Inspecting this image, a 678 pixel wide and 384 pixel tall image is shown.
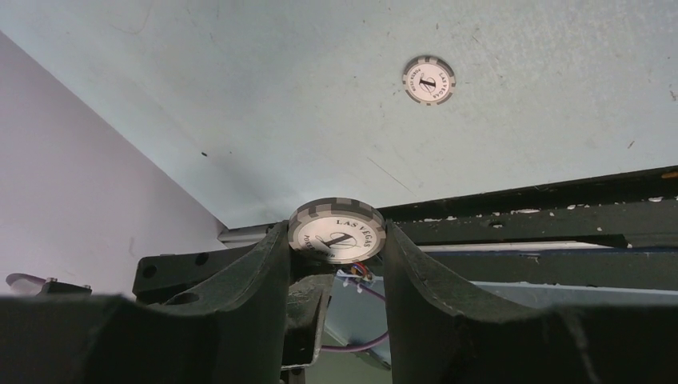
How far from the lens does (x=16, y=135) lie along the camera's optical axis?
0.534 m

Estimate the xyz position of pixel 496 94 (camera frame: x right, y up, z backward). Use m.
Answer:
(0.112, 0.071, -0.248)

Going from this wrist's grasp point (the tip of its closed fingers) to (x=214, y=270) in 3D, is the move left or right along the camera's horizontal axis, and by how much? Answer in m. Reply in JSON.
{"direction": "left", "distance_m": 0.066}

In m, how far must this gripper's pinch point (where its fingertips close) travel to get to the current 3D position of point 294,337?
0.078

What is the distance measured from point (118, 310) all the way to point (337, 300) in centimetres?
70.3

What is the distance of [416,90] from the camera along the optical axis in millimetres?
270

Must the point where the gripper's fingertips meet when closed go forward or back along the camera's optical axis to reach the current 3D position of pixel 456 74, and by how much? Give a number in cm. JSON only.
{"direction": "forward", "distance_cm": 10.1}

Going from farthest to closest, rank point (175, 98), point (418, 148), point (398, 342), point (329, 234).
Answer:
1. point (175, 98)
2. point (418, 148)
3. point (329, 234)
4. point (398, 342)

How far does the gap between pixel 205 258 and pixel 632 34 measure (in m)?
0.269

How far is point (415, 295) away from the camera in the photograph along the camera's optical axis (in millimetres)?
87

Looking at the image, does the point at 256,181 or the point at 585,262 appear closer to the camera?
the point at 585,262

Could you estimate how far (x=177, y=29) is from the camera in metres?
0.334

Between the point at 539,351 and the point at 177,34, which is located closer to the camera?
the point at 539,351

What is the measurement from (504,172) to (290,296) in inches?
8.87

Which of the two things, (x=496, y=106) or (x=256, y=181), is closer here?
(x=496, y=106)

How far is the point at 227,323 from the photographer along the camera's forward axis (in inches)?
2.47

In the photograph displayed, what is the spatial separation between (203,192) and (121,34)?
0.287 metres

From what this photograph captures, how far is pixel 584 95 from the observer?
224 mm

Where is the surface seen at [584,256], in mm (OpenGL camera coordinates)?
(229, -61, -323)

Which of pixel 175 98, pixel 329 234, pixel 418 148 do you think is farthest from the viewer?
pixel 175 98

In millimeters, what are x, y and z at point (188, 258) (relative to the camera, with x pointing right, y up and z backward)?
(-87, -37, -194)

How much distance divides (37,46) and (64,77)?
1.80 inches

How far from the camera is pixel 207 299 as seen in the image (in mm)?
72

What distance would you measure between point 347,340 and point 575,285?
65.3 centimetres

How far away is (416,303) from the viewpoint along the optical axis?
87 mm

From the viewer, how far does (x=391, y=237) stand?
0.129 meters

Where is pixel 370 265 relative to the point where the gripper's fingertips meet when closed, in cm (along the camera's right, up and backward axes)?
(4.5, -9.3, -37.0)
